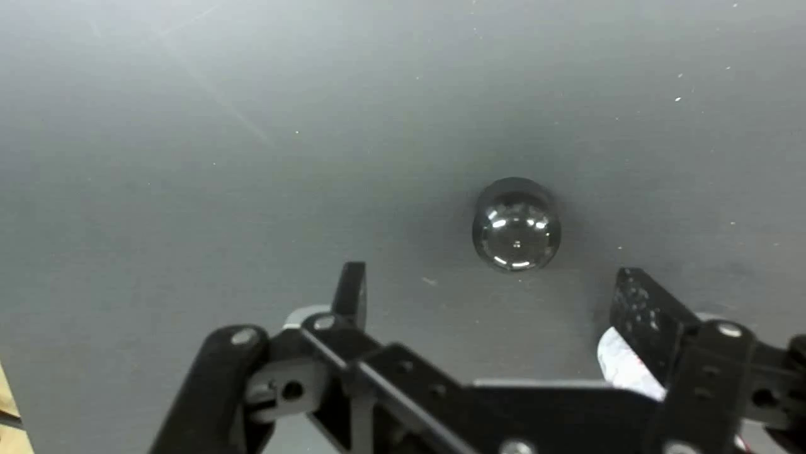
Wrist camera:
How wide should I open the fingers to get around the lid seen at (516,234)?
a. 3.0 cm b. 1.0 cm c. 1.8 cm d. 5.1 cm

d. 5.1 cm

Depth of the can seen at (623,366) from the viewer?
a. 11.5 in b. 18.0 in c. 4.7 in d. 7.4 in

a. 11.5 in

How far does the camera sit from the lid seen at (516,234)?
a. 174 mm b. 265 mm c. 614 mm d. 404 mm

b. 265 mm

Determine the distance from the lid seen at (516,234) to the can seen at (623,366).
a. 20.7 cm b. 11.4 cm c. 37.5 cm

b. 11.4 cm

